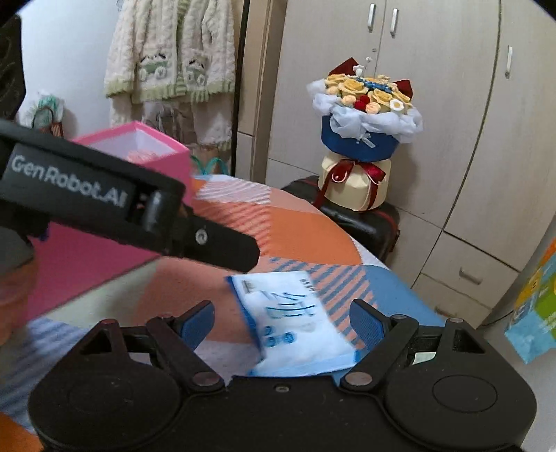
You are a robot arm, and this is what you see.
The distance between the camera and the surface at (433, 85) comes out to 53.3 cm.
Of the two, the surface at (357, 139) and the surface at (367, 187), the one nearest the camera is the surface at (357, 139).
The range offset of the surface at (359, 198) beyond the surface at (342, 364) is 46.3 cm.
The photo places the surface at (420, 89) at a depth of 56.4 cm.
